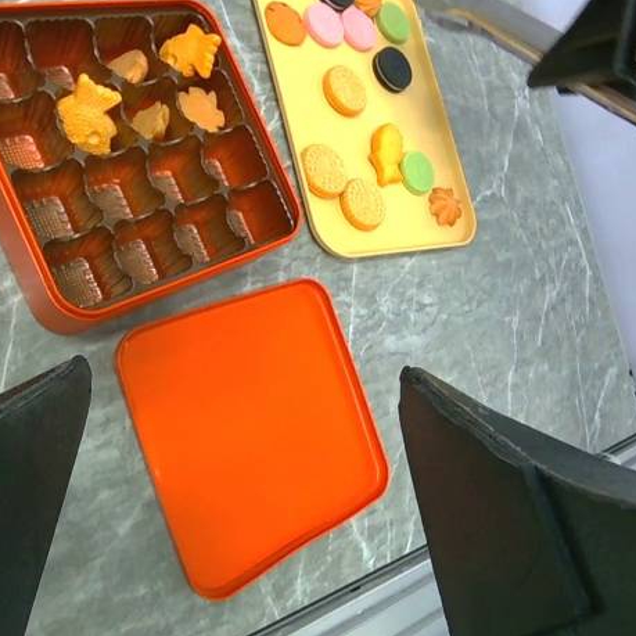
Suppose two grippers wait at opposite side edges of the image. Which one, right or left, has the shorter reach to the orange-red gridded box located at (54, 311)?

left

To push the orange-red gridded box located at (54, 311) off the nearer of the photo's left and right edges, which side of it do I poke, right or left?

right

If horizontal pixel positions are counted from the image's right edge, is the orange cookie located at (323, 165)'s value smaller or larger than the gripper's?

smaller

